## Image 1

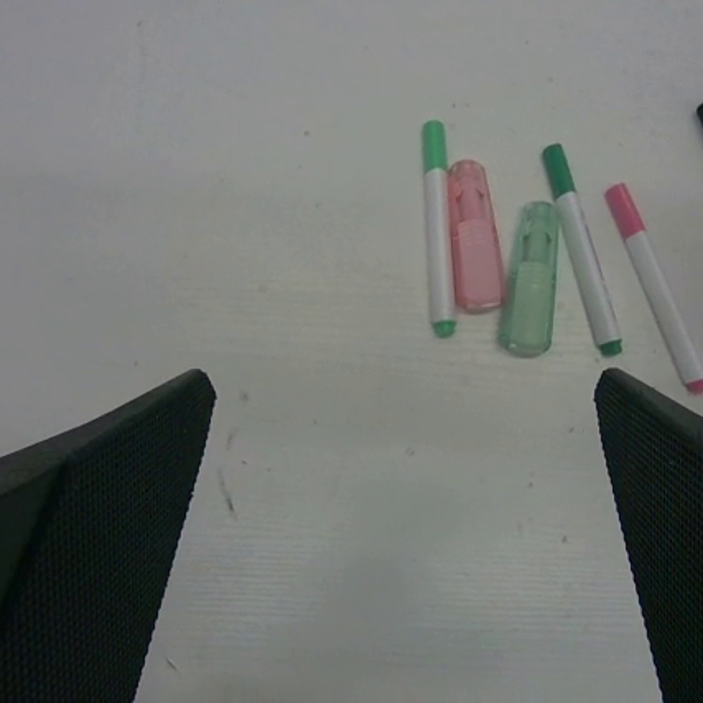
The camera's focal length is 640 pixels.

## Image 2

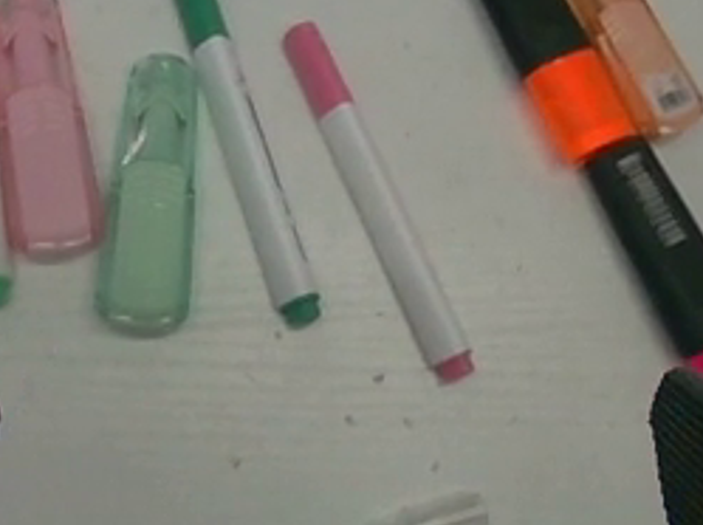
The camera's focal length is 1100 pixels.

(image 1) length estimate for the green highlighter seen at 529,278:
3.4 in
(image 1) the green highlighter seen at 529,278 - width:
1.0 in
